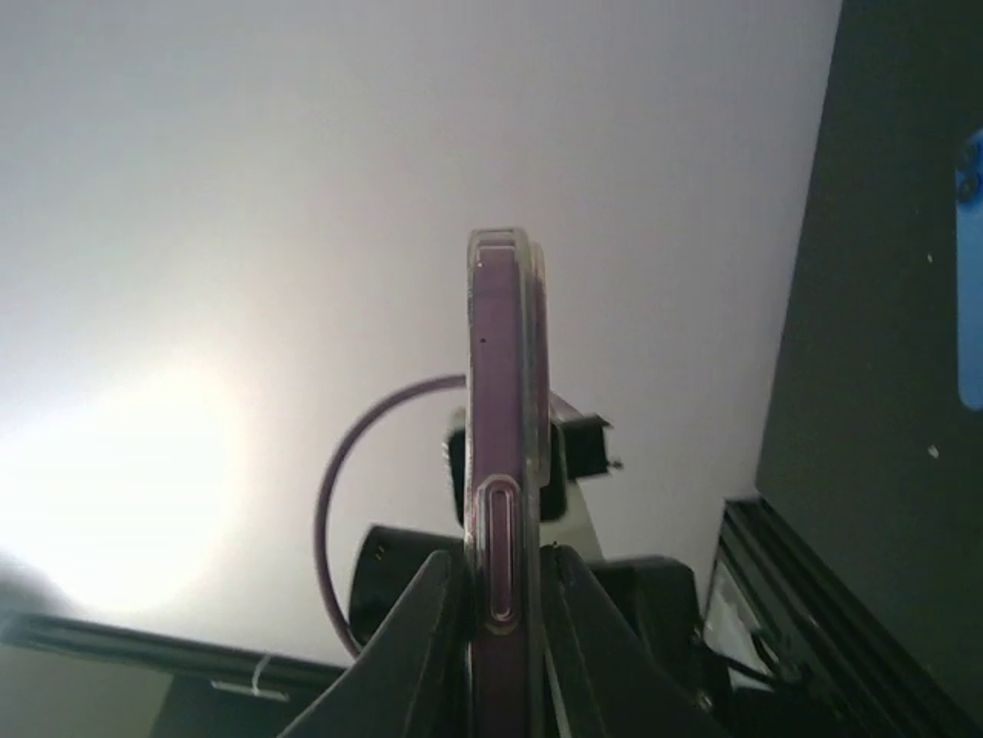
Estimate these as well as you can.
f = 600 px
In which direction and by how much should the end effector translate sideways to align with the blue phone?
Answer: Right by 23.9 cm.
Would the blue phone remain out ahead of the end effector after it moves 50 cm forward? Reply YES or NO.
Answer: NO.
